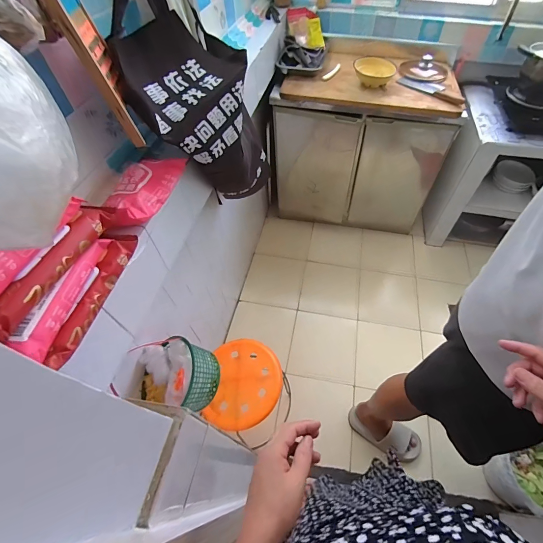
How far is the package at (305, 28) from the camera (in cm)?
139.9
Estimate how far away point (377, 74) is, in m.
1.243
